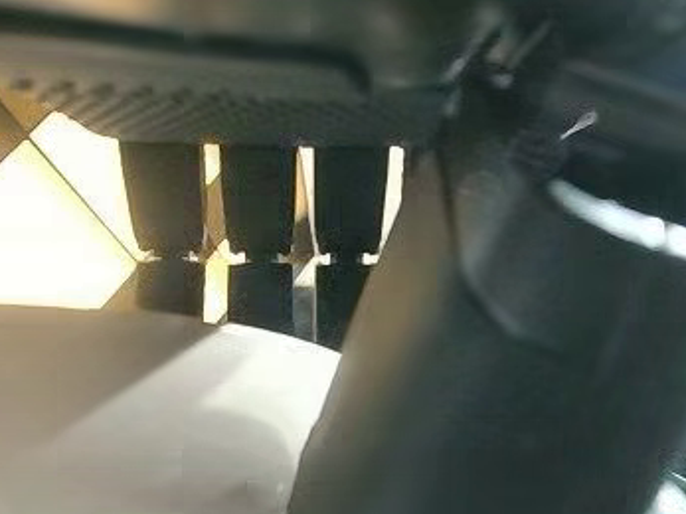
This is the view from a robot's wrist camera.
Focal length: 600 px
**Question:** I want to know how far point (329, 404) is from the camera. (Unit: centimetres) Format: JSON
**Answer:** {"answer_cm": 7.1}

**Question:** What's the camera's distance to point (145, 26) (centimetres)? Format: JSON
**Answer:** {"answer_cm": 5.6}

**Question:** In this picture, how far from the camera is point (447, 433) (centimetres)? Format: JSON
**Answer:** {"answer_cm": 6.1}

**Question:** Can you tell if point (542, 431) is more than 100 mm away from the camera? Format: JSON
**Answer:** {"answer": false}

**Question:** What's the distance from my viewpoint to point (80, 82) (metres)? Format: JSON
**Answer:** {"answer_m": 0.065}

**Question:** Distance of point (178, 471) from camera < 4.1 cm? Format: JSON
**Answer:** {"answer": false}

